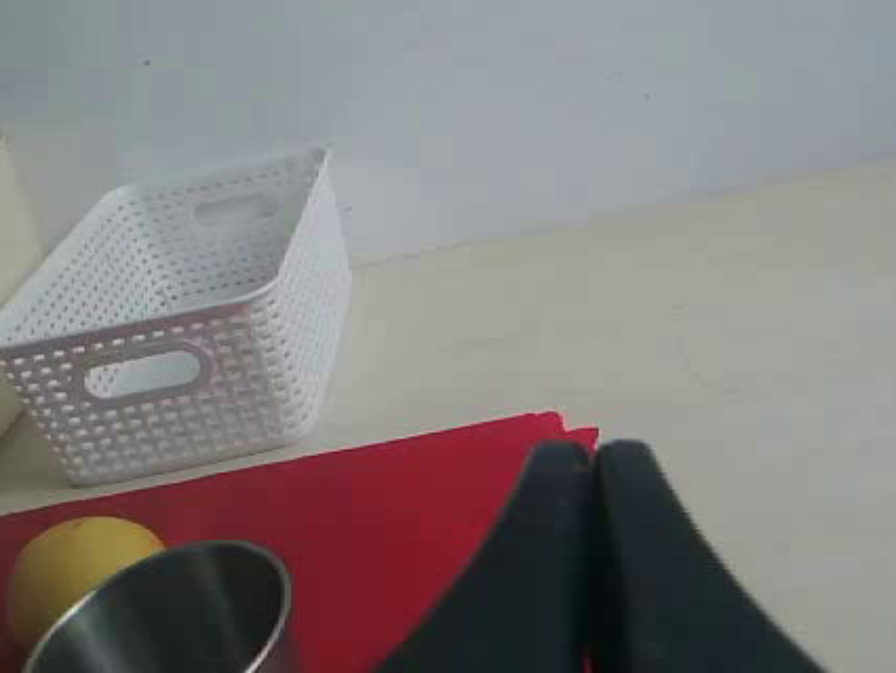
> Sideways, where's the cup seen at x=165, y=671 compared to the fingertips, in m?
0.134 m left.
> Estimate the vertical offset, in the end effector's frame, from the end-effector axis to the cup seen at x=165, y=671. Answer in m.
0.177 m down.
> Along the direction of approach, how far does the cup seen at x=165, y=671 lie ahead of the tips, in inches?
6.5 in.
